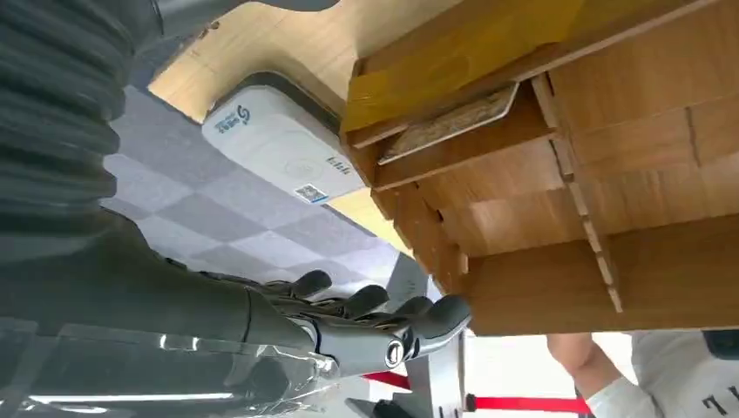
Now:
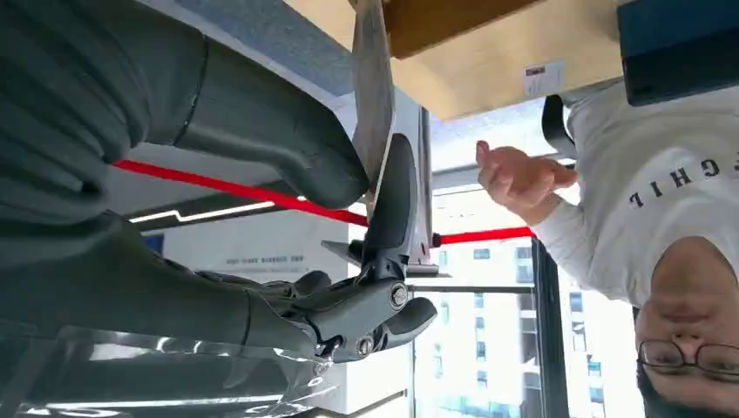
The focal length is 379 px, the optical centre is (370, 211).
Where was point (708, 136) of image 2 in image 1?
out of view
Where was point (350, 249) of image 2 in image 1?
[375, 410]
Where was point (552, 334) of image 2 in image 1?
out of view
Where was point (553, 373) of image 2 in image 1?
out of view
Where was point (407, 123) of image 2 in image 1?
hidden
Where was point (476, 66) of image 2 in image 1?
hidden
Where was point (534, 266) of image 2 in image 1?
out of view
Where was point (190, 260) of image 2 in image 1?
hidden
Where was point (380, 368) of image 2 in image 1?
out of view
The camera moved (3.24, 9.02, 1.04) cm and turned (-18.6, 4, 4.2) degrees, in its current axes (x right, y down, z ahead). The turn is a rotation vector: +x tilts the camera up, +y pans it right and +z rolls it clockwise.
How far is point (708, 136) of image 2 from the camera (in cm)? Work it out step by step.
Same point in image 1: out of view, so can't triangulate
Estimated depth: about 67.1 cm
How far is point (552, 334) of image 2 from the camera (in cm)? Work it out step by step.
Same point in image 1: out of view, so can't triangulate
Estimated depth: about 297.6 cm
